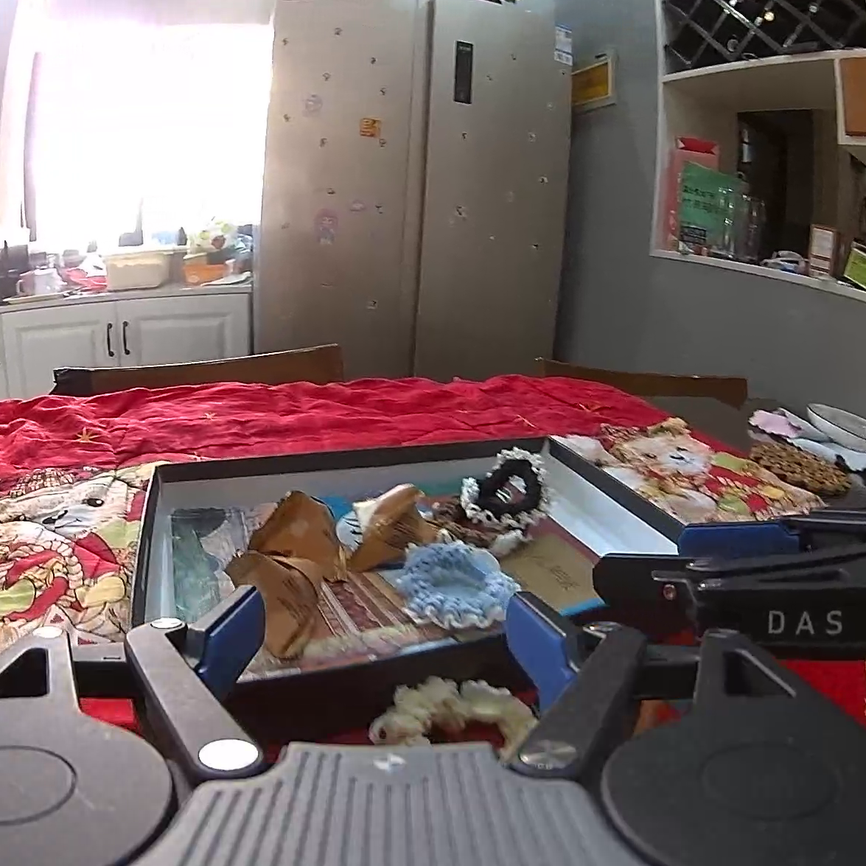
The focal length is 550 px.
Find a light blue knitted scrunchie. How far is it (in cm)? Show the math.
Location: (450, 583)
Endpoints: (393, 584), (517, 584)
Apparent size = 517 − 393 = 124 px
Real size ≈ 6.7 cm
Depth = focal length × real size ÷ apparent size = 550 × 6.7 ÷ 124 = 29.7 cm
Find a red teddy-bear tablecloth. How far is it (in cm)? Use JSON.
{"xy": [30, 469], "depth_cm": 42.1}
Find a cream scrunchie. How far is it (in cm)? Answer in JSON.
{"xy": [450, 708], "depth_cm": 21.1}
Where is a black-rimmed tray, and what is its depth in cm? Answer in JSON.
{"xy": [146, 528], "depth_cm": 29.2}
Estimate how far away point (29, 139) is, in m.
1.635
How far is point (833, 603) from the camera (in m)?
0.101
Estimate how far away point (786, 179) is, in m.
1.210
